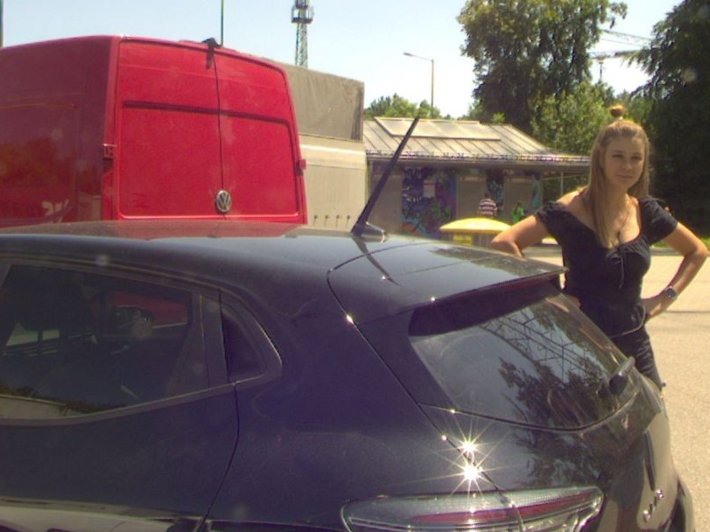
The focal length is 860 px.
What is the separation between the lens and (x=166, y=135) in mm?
5220

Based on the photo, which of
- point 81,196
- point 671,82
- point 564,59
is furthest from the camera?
point 564,59

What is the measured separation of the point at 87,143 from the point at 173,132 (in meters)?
0.53

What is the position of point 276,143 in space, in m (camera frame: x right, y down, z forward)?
(-0.55, -0.82, 5.98)

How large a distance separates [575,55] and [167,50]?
61914 millimetres

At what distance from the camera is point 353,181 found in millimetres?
9340

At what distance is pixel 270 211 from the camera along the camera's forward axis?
5899mm

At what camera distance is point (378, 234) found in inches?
90.2

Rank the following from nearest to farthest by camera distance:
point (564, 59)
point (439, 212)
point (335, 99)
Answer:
1. point (335, 99)
2. point (439, 212)
3. point (564, 59)

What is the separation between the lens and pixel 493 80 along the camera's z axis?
63236 millimetres

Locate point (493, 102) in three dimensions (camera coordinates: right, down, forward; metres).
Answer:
(10.22, -11.64, 62.93)

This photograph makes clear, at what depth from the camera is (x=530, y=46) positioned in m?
63.8

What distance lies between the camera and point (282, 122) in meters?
6.07

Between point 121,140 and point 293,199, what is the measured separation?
152 cm

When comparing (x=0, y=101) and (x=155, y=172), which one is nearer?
(x=155, y=172)

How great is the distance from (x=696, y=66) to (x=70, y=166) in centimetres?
5819

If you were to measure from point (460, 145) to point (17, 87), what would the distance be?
25.1 meters

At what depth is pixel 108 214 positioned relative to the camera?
489cm

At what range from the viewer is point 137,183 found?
5.03m

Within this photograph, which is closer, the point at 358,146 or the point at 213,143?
the point at 213,143

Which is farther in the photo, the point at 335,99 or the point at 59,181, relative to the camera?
the point at 335,99

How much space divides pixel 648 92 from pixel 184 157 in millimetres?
54176

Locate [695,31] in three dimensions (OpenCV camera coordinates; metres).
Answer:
(19.81, -13.14, 48.96)
